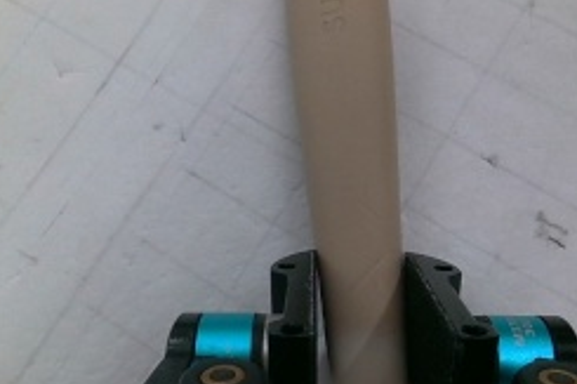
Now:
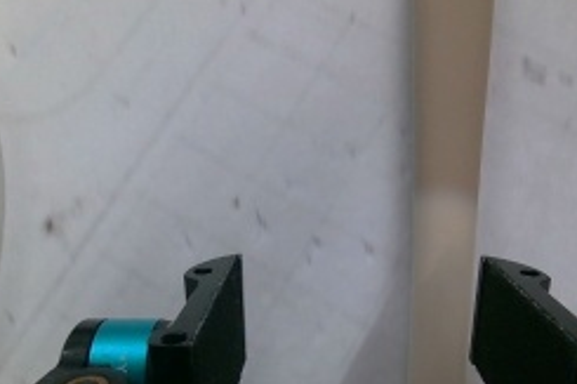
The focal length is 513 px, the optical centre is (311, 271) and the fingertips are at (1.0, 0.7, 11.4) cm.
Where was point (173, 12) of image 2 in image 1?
[96, 140]
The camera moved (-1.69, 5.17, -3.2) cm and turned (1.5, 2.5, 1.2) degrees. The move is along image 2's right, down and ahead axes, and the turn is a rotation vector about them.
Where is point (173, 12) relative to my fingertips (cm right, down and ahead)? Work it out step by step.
In image 1: (96, 140)
Lens distortion: small
Without the rotation = (96, 140) rotated by (-1.5, -2.5, -1.2) degrees = (68, 157)
Shift in y = 157 - 12 = 145 px
Pixels from centre = 157 - 271 = -114 px
Depth = (focal length * move down - pixels from centre * move ahead) / shift = (513 * 5.17 - (-114) * (-3.2)) / 145 = (2652.21 - 364.8) / 145 = 2287.41 / 145 = 15.8 cm
Right of the camera = (x - centre x) * depth / focal length = (173 - 311) * 15.8 / 513 = -4.3 cm
Down from the camera = (y - centre y) * depth / focal length = (12 - 271) * 15.8 / 513 = -8.0 cm
From the fingertips = (right, down, depth) - fingertips = (-4.3, -8.0, 15.8) - (1.0, 0.7, 11.4) = (-5.3, -8.7, 4.4) cm
Between the fingers? no
